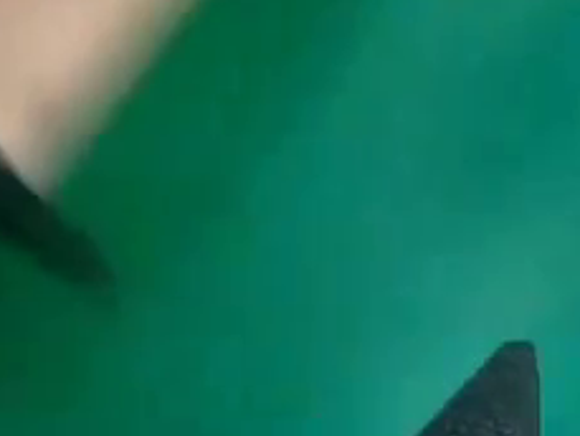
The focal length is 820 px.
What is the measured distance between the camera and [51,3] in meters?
0.245

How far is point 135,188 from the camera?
1.261 ft

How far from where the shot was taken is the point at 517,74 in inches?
15.78

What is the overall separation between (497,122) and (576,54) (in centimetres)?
5.9

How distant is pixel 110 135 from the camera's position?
0.391 meters

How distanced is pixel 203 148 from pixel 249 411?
0.390 ft

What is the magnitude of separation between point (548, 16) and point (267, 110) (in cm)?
15.2

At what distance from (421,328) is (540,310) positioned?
57 millimetres

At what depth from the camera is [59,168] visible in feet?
1.269

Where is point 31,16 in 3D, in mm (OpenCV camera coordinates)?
(-67, -54, 244)

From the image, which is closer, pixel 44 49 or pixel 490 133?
pixel 44 49

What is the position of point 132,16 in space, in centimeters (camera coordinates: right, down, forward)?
(-4.1, -5.6, 24.5)

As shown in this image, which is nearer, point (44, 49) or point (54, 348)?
point (44, 49)

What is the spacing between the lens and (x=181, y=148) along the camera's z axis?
0.389 meters

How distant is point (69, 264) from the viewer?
1.233ft

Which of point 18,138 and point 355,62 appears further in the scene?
point 355,62

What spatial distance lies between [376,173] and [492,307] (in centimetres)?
8.3

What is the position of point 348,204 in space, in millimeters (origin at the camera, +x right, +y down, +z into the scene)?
(28, -6, 383)

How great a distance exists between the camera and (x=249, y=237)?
0.379 metres

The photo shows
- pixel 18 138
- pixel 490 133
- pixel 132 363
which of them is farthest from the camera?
pixel 490 133

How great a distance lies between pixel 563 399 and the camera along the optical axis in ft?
1.180

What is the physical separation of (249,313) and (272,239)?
3.4 cm

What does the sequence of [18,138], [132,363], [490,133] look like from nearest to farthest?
[18,138], [132,363], [490,133]
